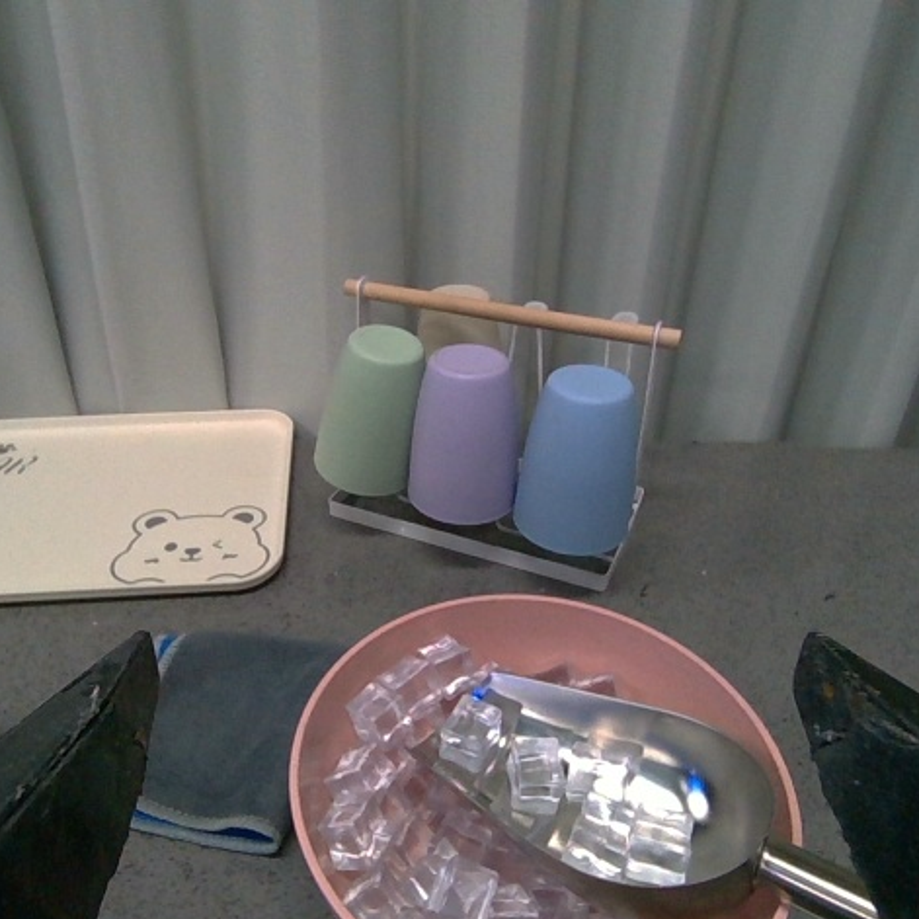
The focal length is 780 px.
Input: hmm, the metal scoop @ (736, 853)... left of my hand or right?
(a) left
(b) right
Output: (b) right
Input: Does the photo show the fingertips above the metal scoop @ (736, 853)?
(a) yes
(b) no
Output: (a) yes
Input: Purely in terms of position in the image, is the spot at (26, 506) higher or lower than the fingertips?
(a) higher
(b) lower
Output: (a) higher
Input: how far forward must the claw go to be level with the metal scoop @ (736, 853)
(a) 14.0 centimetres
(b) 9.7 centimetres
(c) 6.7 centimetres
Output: (b) 9.7 centimetres
